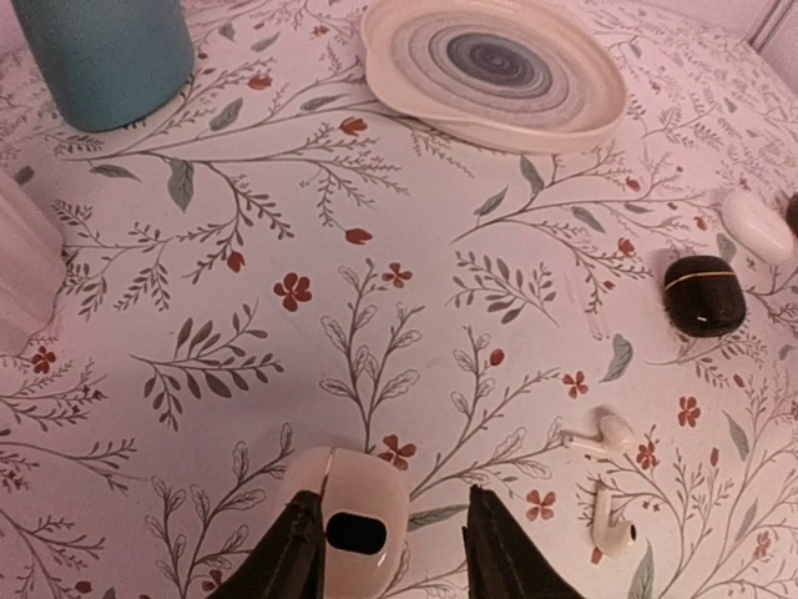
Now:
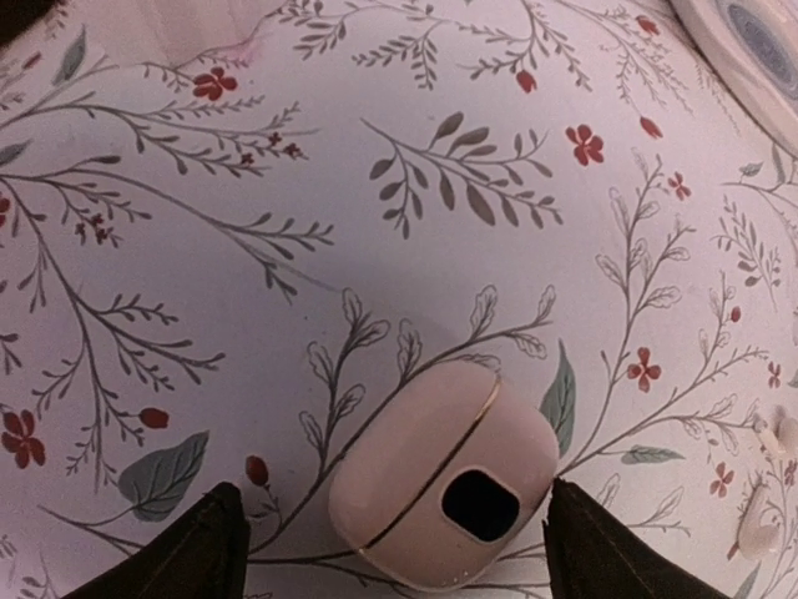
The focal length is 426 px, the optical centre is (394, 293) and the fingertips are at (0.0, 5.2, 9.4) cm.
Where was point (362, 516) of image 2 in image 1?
out of view
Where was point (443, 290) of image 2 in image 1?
[209, 456]
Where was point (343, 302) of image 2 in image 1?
[153, 486]
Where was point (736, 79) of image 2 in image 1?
[448, 127]
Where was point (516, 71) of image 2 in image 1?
[227, 257]
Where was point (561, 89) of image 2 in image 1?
[266, 251]
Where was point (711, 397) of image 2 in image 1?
[489, 444]
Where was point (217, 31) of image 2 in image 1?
[29, 324]
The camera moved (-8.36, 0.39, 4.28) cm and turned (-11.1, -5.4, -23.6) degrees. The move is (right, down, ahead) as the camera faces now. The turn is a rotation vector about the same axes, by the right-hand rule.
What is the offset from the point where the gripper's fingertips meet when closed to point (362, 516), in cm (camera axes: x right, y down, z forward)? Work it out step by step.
Match in image 1: out of view, so can't triangulate
Depth by eye ≈ 8.5 cm
Right of the camera ≈ -0.7 cm
Down from the camera ≈ 4.9 cm
From the fingertips = (right, down, depth) - fingertips = (-0.7, 4.9, 8.5) - (0.0, 5.2, 9.4) = (-0.7, -0.3, -0.9) cm
Between the fingers? yes
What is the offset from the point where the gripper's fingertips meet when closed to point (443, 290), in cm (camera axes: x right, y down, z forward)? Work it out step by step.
Match in image 1: (209, 456)
Lens distortion: too large to triangulate
Depth by eye ≈ 11.5 cm
Right of the camera = (x - centre x) × depth / focal length = (443 - 394) × 11.5 / 426 = 1.3 cm
Down from the camera = (y - centre y) × depth / focal length = (290 - 293) × 11.5 / 426 = -0.1 cm
From the fingertips = (right, down, depth) - fingertips = (1.3, -0.1, 11.5) - (0.0, 5.2, 9.4) = (1.3, -5.3, 2.1) cm
Between the fingers? no
